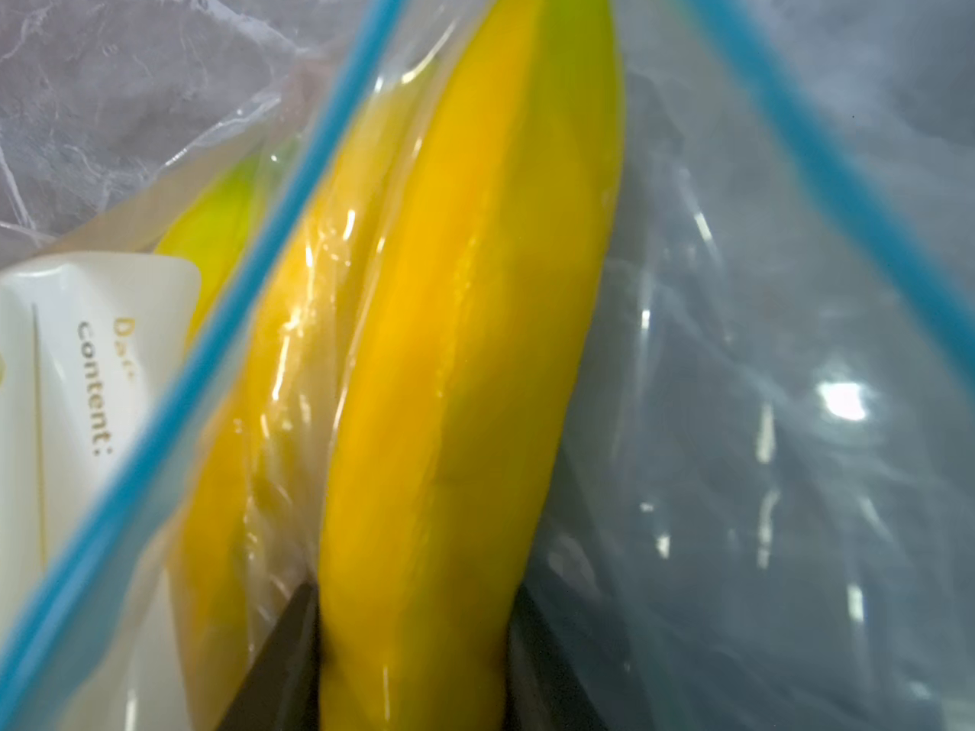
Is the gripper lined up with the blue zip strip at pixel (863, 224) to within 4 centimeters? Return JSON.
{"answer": false}
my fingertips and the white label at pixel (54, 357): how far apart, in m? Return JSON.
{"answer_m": 0.10}
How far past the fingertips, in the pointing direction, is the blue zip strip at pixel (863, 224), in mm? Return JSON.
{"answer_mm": 20}
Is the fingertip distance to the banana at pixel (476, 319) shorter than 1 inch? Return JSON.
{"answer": false}
